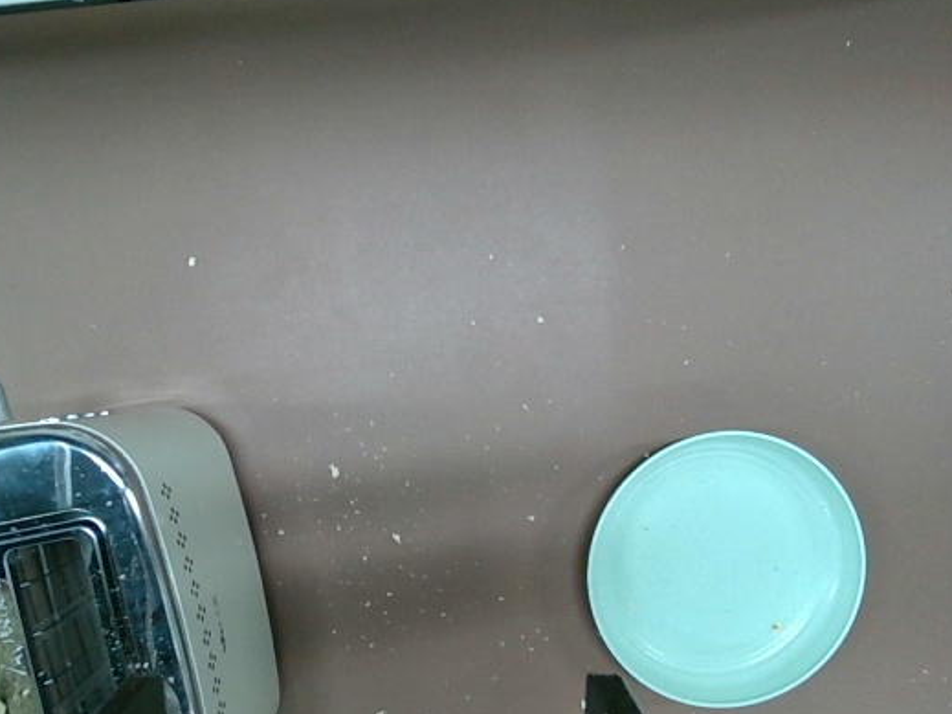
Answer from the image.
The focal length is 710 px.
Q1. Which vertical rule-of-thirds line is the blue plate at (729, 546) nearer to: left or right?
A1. Right

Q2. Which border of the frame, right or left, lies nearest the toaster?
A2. Left

